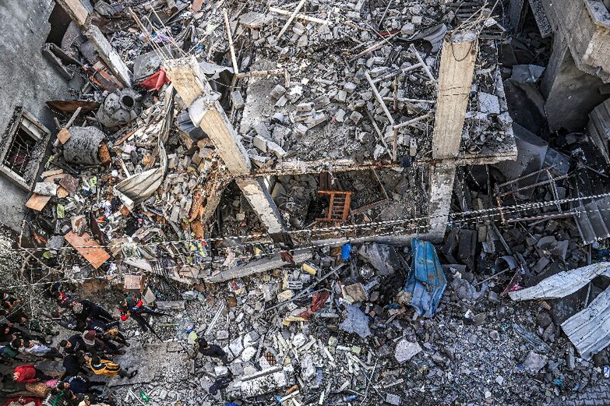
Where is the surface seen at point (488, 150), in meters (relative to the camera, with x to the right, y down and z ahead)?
(3.56, -1.02, 9.88)

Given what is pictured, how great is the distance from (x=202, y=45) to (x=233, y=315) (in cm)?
723

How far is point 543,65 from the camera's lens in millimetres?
12823

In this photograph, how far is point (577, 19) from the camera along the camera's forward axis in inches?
397

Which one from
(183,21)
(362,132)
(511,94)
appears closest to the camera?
(362,132)

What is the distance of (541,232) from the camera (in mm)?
11867

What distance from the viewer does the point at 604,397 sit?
33.6ft

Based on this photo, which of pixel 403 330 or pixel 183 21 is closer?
pixel 403 330

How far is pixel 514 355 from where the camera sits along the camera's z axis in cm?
1068

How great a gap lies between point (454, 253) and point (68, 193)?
9.75m

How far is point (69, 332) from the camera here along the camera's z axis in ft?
42.1

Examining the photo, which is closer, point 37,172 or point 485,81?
point 485,81

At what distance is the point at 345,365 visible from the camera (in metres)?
11.0

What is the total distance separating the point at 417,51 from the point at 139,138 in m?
7.28

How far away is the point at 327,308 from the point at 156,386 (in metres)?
4.18

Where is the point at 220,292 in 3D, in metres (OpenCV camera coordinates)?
(-2.03, 2.17, 12.46)

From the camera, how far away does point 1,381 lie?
39.7 feet

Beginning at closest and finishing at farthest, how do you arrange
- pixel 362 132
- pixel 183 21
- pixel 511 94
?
pixel 362 132 < pixel 511 94 < pixel 183 21

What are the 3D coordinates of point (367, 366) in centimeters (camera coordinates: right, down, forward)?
(133, 349, 1094)

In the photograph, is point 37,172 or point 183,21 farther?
point 183,21

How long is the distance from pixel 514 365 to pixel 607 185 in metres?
4.71

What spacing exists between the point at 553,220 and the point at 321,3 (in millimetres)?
7508

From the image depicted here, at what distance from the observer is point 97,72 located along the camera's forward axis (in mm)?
14801
